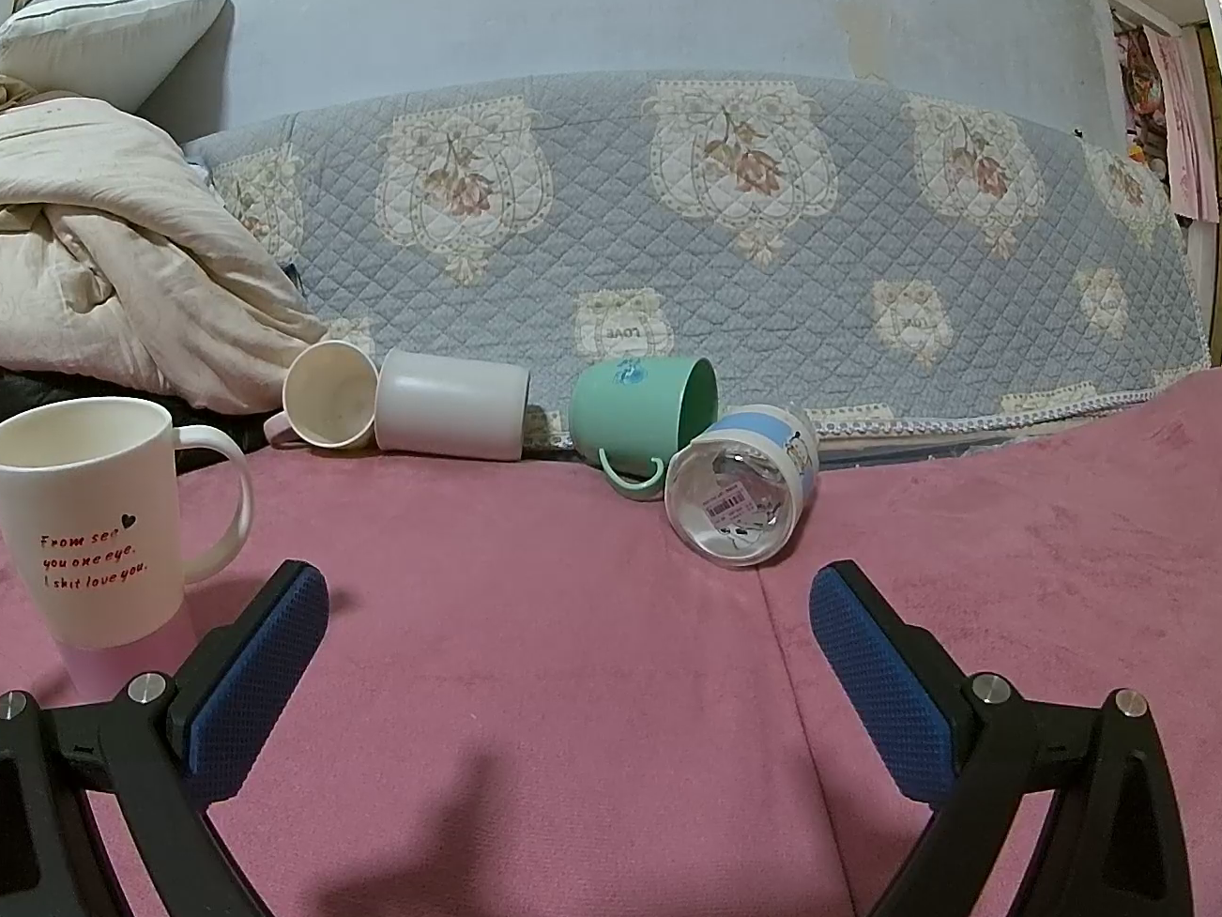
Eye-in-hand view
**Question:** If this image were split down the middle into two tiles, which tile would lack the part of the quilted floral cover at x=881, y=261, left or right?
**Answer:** left

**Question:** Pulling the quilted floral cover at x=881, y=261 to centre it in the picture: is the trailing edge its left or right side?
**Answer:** right

